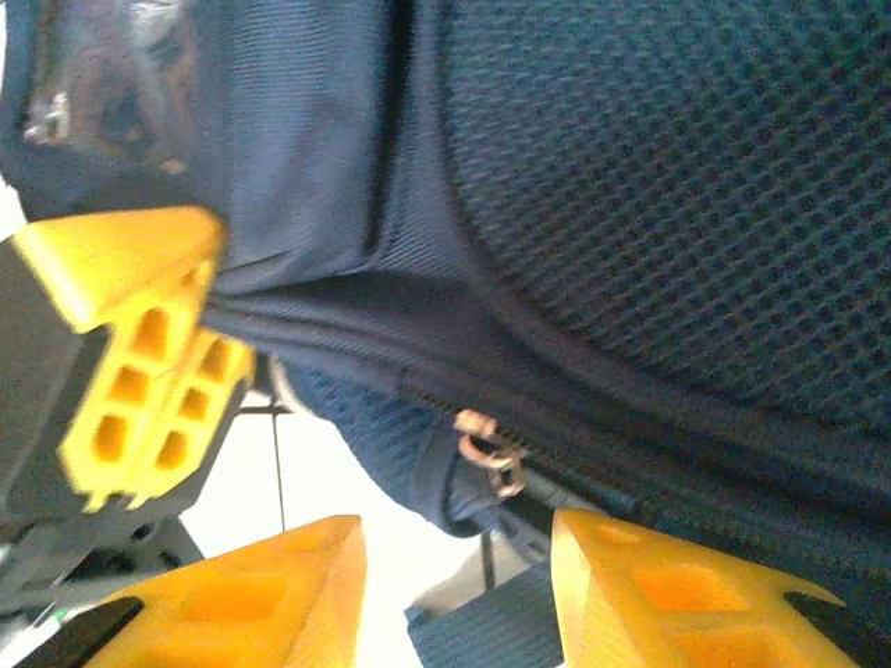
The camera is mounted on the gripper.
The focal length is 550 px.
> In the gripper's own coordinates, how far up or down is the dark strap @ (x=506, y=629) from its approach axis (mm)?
Down by 73 mm.
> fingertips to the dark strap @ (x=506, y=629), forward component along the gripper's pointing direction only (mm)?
36 mm.
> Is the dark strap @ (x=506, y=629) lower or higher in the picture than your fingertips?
Lower.
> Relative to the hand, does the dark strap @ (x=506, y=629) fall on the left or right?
Right.
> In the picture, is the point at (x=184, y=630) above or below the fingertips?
Below.
